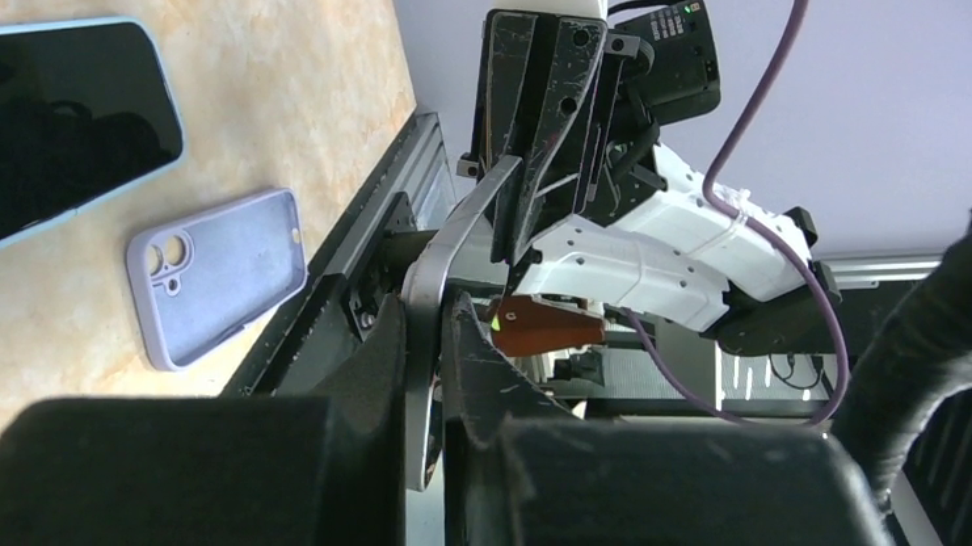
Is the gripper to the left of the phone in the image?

nope

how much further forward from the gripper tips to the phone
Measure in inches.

3.6 inches

